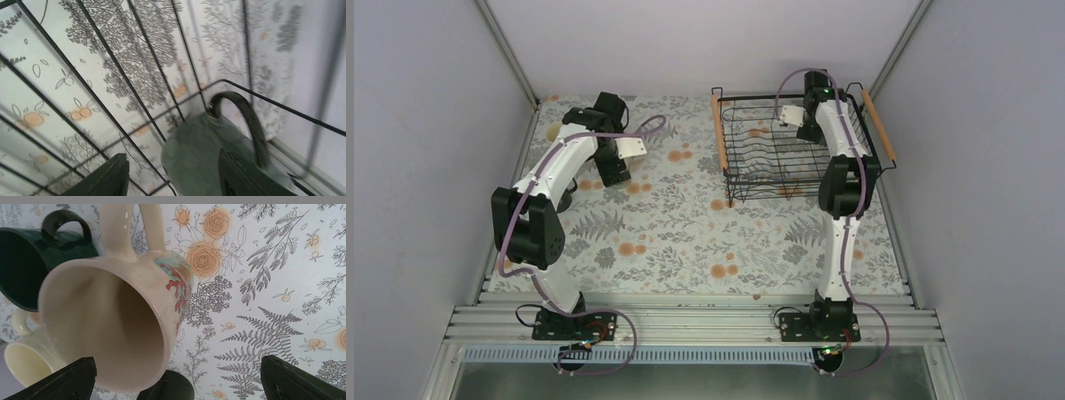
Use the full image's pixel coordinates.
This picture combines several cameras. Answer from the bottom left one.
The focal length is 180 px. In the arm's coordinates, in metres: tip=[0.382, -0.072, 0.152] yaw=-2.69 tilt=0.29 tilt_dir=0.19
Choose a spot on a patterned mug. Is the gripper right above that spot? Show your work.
Patterned mug: pixel (122, 318)
Spot straight below the gripper: (208, 289)
Offset right in the picture ≈ -0.074 m
Offset up in the picture ≈ -0.011 m
Picture right, in the arm's axes = (cos(yaw), sin(yaw)) = (cos(-2.69), sin(-2.69)) = (-0.900, -0.436)
Picture up, in the arm's axes = (-sin(yaw), cos(yaw)) = (0.436, -0.900)
Move = offset right · picture right + offset up · picture up = -0.074 · (-0.900, -0.436) + (-0.011) · (0.436, -0.900) = (0.062, 0.042) m
Target = tip + move = (0.382, -0.072) + (0.062, 0.042) = (0.444, -0.030) m
Length of the move = √(0.062² + 0.042²) = 0.075 m
Lined up (within 0.02 m)? 0.075 ≥ 0.02, so no
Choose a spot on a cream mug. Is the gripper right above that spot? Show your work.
Cream mug: pixel (25, 363)
Spot straight below the gripper: (208, 289)
Offset right in the picture ≈ -0.262 m
Offset up in the picture ≈ -0.111 m
Picture right, in the arm's axes = (cos(yaw), sin(yaw)) = (cos(-2.69), sin(-2.69)) = (-0.900, -0.436)
Picture up, in the arm's axes = (-sin(yaw), cos(yaw)) = (0.436, -0.900)
Move = offset right · picture right + offset up · picture up = -0.262 · (-0.900, -0.436) + (-0.111) · (0.436, -0.900) = (0.187, 0.214) m
Target = tip + move = (0.382, -0.072) + (0.187, 0.214) = (0.569, 0.142) m
Length of the move = √(0.187² + 0.214²) = 0.284 m
Lined up (within 0.02 m)? 0.284 ≥ 0.02, so no
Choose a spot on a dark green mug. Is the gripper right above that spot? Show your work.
Dark green mug: pixel (25, 265)
Spot straight below the gripper: (208, 289)
Offset right in the picture ≈ -0.218 m
Offset up in the picture ≈ 0.036 m
Picture right, in the arm's axes = (cos(yaw), sin(yaw)) = (cos(-2.69), sin(-2.69)) = (-0.900, -0.436)
Picture up, in the arm's axes = (-sin(yaw), cos(yaw)) = (0.436, -0.900)
Move = offset right · picture right + offset up · picture up = -0.218 · (-0.900, -0.436) + 0.036 · (0.436, -0.900) = (0.212, 0.063) m
Target = tip + move = (0.382, -0.072) + (0.212, 0.063) = (0.594, -0.009) m
Length of the move = √(0.212² + 0.063²) = 0.221 m
Lined up (within 0.02 m)? 0.221 ≥ 0.02, so no
